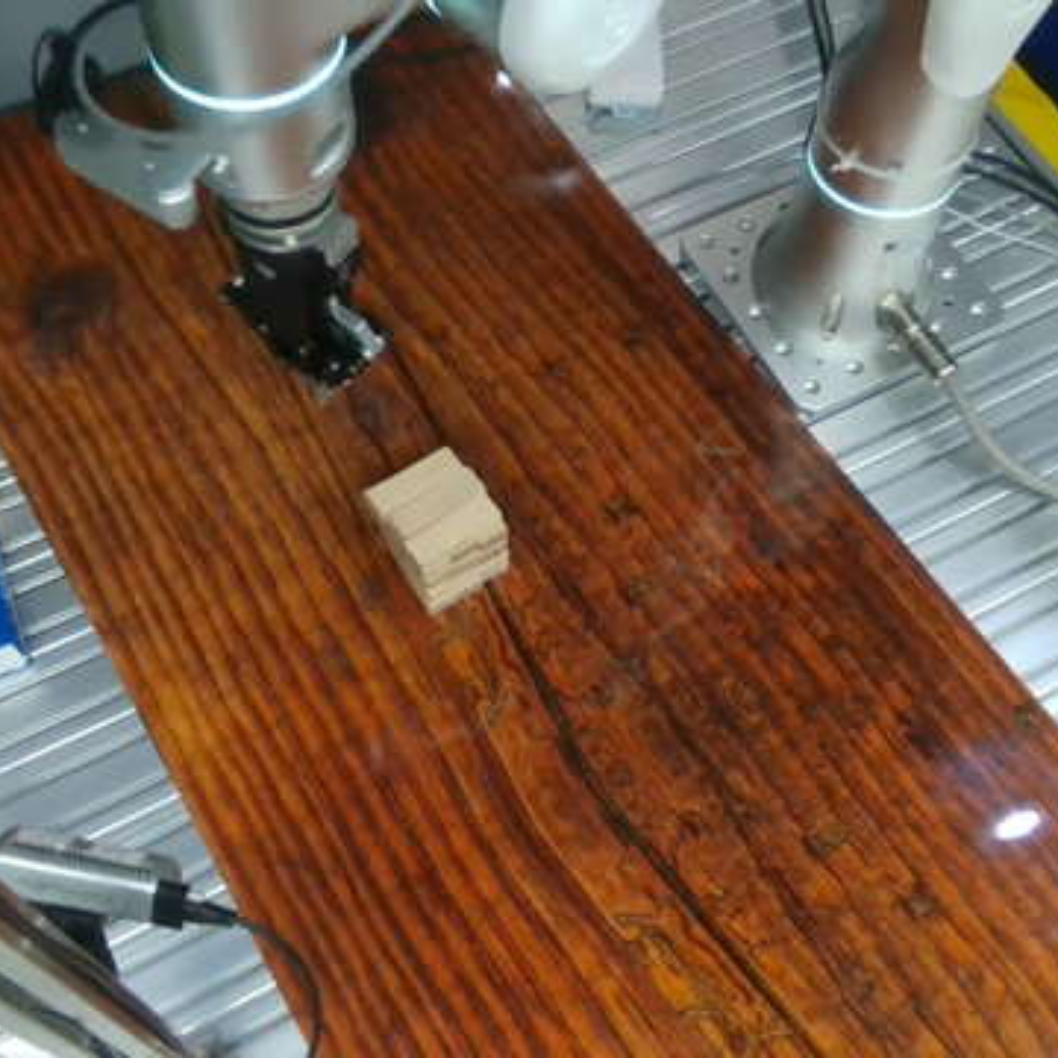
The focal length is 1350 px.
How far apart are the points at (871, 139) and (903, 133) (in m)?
0.026
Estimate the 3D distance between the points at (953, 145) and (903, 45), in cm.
10.7
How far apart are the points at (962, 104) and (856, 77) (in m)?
0.079
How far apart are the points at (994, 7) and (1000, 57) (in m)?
0.068
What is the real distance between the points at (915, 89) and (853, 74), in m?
0.056
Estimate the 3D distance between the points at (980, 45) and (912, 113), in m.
0.075
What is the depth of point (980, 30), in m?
0.902
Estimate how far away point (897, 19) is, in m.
0.932
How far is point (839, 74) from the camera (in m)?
1.025
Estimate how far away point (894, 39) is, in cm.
94.8
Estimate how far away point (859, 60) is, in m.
0.992
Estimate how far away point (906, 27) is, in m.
0.929
